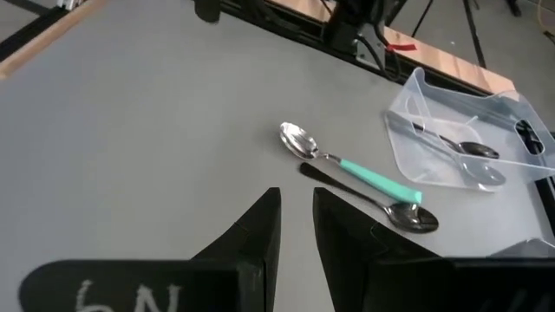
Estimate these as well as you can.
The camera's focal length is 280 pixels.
The gripper's vertical error to the black spoon near <373, 201>, expressed in its own frame, is 12 cm down.
Distance from the claw tips to the teal-handled spoon near <347, 165> is estimated at 25 cm.
Looking down the gripper's axis, the fingertips are behind the black spoon near <373, 201> by 20 cm.
